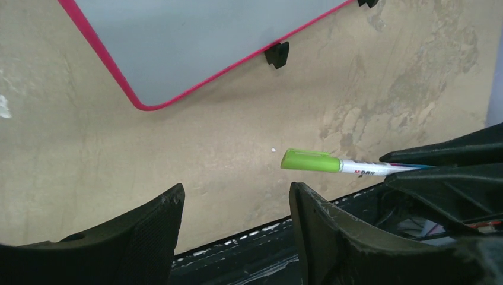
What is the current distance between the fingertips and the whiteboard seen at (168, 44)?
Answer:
0.104 m
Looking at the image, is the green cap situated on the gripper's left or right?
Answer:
right
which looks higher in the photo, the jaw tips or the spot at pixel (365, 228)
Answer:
the jaw tips
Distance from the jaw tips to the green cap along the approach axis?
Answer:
0.030 m
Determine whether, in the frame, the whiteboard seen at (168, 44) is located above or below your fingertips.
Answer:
above
